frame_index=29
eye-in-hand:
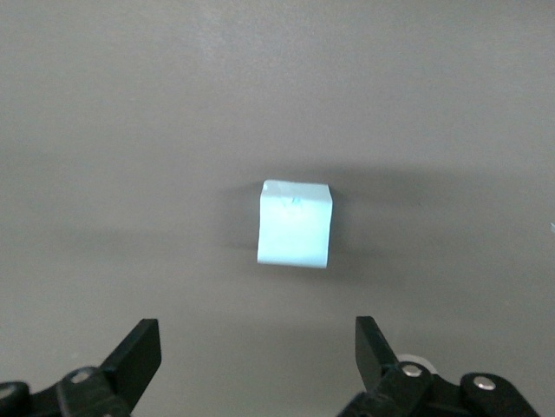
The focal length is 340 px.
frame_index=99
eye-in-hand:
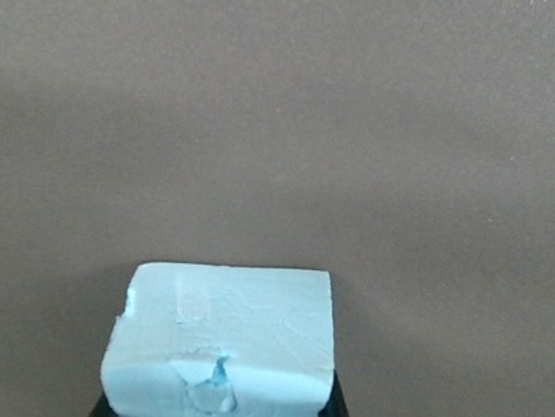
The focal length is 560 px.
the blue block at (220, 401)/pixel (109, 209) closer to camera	the blue block at (220, 401)
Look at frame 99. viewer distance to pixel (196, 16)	16.3 cm
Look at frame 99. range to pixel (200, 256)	18.2 cm
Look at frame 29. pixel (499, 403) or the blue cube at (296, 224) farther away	the blue cube at (296, 224)
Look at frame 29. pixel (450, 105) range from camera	29.4 cm
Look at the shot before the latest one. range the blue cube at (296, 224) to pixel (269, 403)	26.4 cm
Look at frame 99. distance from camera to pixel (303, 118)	17.0 cm
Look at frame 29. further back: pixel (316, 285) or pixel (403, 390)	pixel (316, 285)
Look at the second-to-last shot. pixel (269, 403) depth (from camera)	40.9 cm
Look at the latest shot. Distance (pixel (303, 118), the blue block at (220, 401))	8.6 cm
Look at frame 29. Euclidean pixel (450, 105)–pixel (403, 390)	27.0 cm
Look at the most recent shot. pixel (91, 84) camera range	16.8 cm
